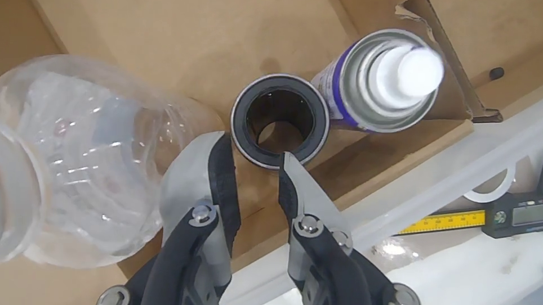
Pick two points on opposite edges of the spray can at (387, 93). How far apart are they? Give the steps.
Physical span ≈ 4.2 cm
Endpoints: (361, 39), (405, 128)
Span in the image = sqrt((405 - 361)^2 + (128 - 39)^2) = 99 px
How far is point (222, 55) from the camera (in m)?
0.21
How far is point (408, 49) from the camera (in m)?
0.10
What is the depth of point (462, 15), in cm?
19.7
